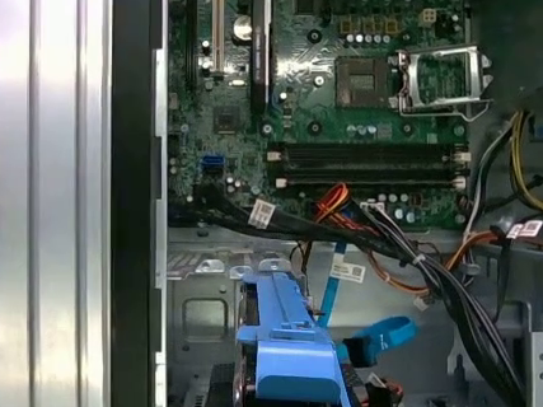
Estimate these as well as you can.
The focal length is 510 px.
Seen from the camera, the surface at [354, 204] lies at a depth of 373 mm.
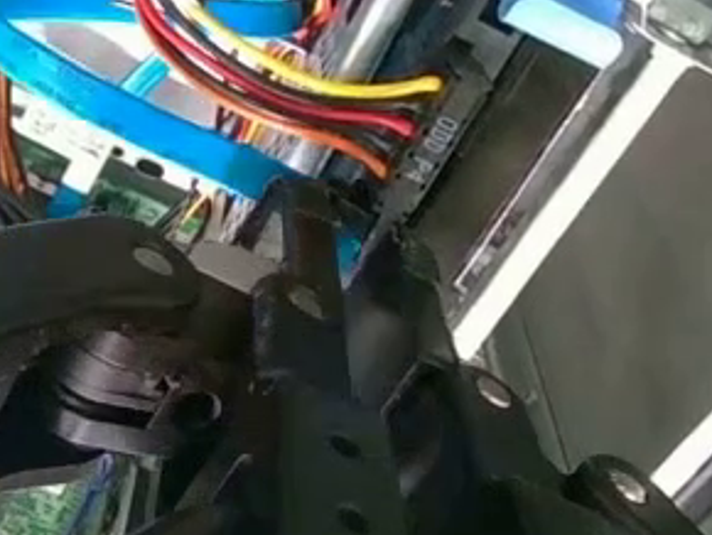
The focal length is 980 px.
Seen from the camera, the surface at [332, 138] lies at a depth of 149 mm.
